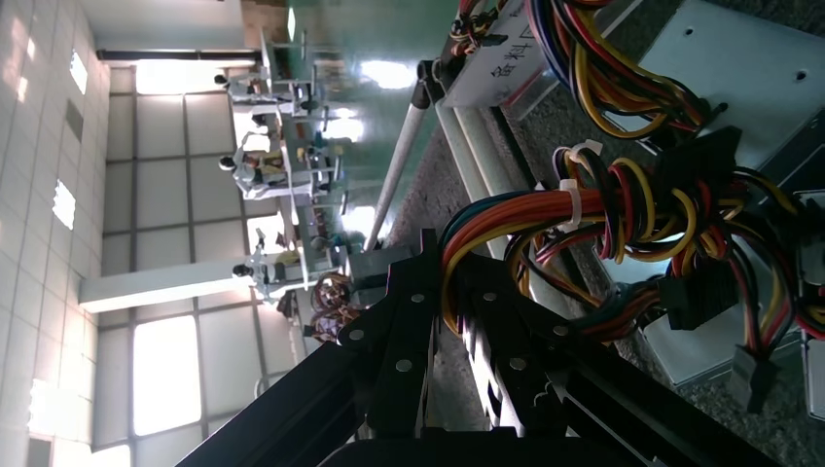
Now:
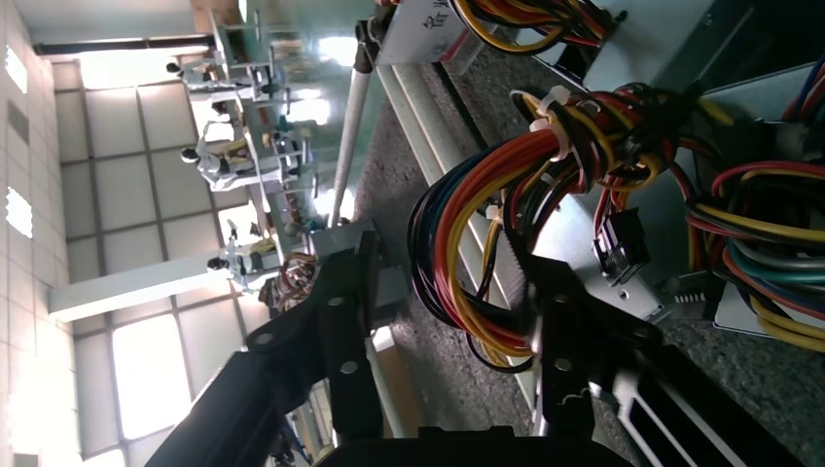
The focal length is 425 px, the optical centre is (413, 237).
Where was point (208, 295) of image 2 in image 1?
[229, 300]
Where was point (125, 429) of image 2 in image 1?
[136, 425]
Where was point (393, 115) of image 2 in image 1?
[444, 150]
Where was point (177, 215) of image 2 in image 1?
[208, 219]
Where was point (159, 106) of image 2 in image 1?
[202, 114]
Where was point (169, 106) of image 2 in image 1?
[212, 115]
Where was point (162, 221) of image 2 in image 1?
[194, 224]
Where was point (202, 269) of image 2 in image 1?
[227, 275]
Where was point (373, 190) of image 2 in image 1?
[413, 218]
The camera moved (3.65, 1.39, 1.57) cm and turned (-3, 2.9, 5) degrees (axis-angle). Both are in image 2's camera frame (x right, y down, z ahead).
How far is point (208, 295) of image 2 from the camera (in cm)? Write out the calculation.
In image 1: (229, 300)
Lens distortion: small
Without the rotation = (229, 300) rotated by (3, -2.9, -5) degrees = (210, 296)
Shift in x = 210 − 208 = 2 px, too small to triangulate
Estimated depth ≈ 771.7 cm
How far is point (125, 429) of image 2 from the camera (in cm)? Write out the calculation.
In image 1: (136, 425)
Lens distortion: small
Without the rotation = (136, 425) rotated by (3, -2.9, -5) degrees = (128, 429)
Shift in x = 128 − 125 = 3 px, too small to triangulate
Estimated depth ≈ 658.6 cm
